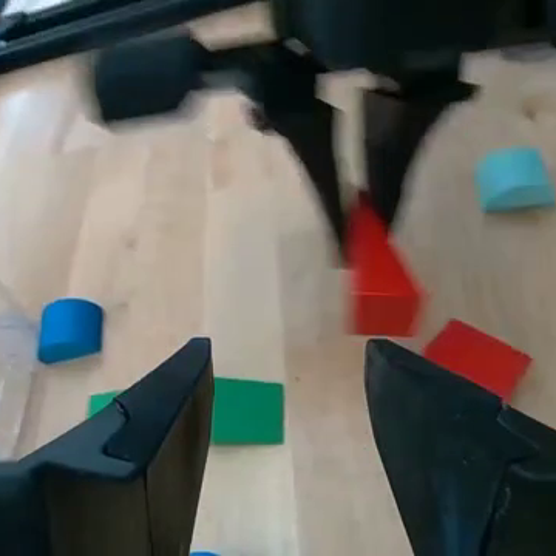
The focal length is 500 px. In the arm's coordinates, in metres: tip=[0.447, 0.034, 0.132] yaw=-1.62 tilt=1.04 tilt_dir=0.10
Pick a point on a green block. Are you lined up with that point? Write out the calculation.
Green block: pixel (247, 406)
Going straight down, the gripper lands at: (349, 515)
Offset right in the picture: about -0.042 m
Offset up in the picture: about 0.050 m
Picture right, in the arm's axes = (cos(yaw), sin(yaw)) = (cos(-1.62), sin(-1.62)) = (-0.049, -0.999)
Picture up, in the arm's axes = (-sin(yaw), cos(yaw)) = (0.999, -0.049)
Move = offset right * picture right + offset up * picture up = -0.042 * (-0.049, -0.999) + 0.050 * (0.999, -0.049) = (0.052, 0.040) m
New position = tip + move = (0.447, 0.034) + (0.052, 0.040) = (0.499, 0.074) m
Distance to move = sqrt(0.052^2 + 0.040^2) = 0.066 m
Lined up (within 0.02 m)? 0.066 >= 0.02, so no
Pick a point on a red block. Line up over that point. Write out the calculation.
Red block: pixel (464, 349)
Going straight down, the gripper lands at: (349, 515)
Offset right in the picture: about 0.059 m
Offset up in the picture: about 0.058 m
Picture right, in the arm's axes = (cos(yaw), sin(yaw)) = (cos(-1.62), sin(-1.62)) = (-0.049, -0.999)
Picture up, in the arm's axes = (-sin(yaw), cos(yaw)) = (0.999, -0.049)
Move = offset right * picture right + offset up * picture up = 0.059 * (-0.049, -0.999) + 0.058 * (0.999, -0.049) = (0.055, -0.062) m
New position = tip + move = (0.447, 0.034) + (0.055, -0.062) = (0.502, -0.028) m
Distance to move = sqrt(0.055^2 + (-0.062)^2) = 0.083 m
Lined up to begin with (within 0.02 m)? 0.083 >= 0.02, so no
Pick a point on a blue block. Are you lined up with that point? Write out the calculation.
Blue block: pixel (70, 342)
Going straight down, the gripper lands at: (349, 515)
Offset right in the picture: about -0.141 m
Offset up in the picture: about 0.096 m
Picture right, in the arm's axes = (cos(yaw), sin(yaw)) = (cos(-1.62), sin(-1.62)) = (-0.049, -0.999)
Picture up, in the arm's axes = (-sin(yaw), cos(yaw)) = (0.999, -0.049)
Move = offset right * picture right + offset up * picture up = -0.141 * (-0.049, -0.999) + 0.096 * (0.999, -0.049) = (0.103, 0.136) m
New position = tip + move = (0.447, 0.034) + (0.103, 0.136) = (0.550, 0.170) m
Distance to move = sqrt(0.103^2 + 0.136^2) = 0.171 m
Lined up (within 0.02 m)? 0.171 >= 0.02, so no
